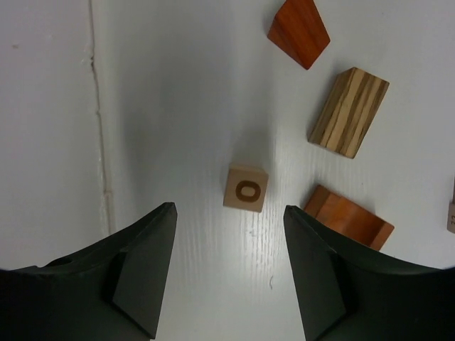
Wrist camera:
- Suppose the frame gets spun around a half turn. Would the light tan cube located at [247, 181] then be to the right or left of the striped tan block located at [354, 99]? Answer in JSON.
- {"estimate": "right"}
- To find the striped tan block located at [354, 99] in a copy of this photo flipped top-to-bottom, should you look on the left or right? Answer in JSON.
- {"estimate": "right"}
